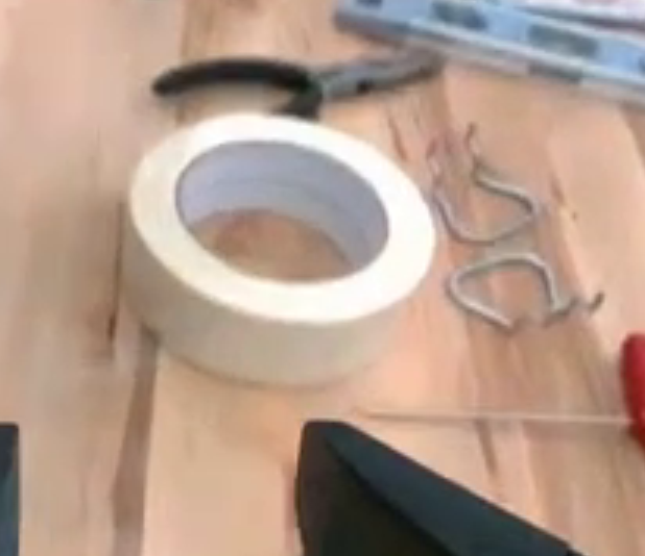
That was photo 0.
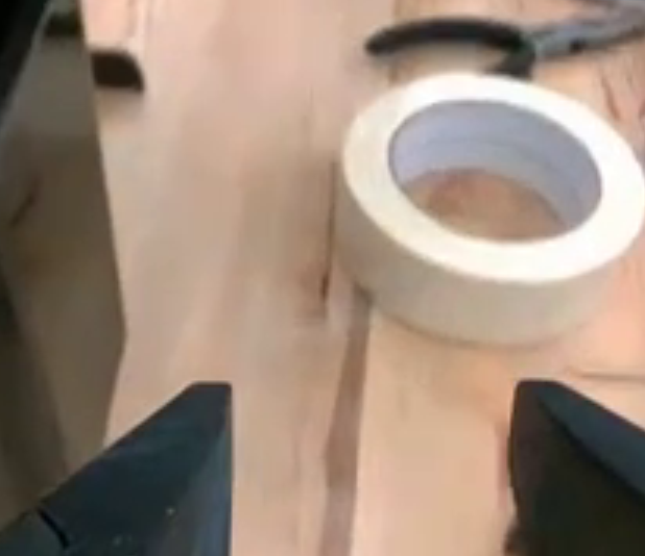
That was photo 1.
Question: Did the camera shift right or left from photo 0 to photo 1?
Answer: left

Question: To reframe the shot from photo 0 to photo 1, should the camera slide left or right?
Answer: left

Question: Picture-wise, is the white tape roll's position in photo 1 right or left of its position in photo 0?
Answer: right

